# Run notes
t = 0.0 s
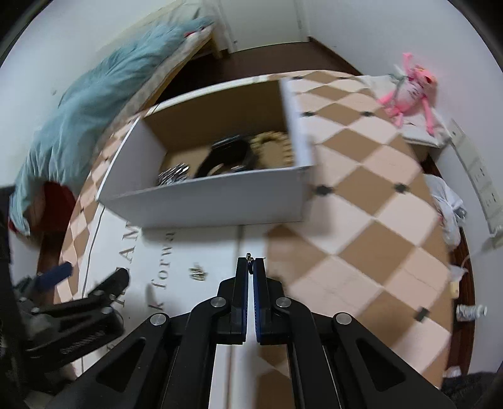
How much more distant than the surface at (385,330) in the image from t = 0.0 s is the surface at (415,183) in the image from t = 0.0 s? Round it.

About 4 cm.

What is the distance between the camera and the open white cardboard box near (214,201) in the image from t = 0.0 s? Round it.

About 13 cm.

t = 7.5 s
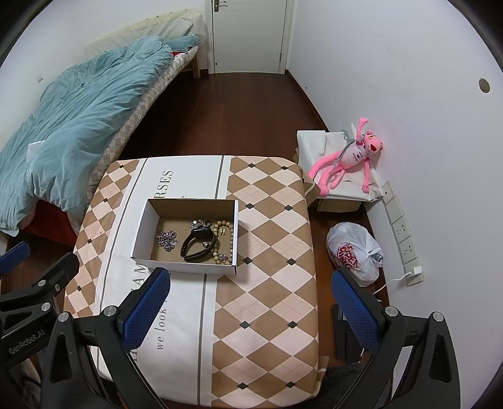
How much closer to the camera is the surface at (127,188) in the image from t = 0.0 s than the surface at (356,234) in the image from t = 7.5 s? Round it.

55 cm.

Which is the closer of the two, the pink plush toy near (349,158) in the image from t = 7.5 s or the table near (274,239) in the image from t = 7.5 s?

The table.

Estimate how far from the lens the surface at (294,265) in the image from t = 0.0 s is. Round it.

About 15 cm.

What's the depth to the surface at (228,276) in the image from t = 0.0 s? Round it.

About 15 cm.

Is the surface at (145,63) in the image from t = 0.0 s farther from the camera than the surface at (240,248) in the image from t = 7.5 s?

Yep.

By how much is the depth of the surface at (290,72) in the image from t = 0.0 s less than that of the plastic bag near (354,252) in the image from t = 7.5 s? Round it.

34 cm.

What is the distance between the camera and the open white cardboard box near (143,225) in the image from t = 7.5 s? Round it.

About 32 cm.

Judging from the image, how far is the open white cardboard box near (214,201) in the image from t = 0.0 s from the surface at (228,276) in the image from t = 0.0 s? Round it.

About 6 cm.

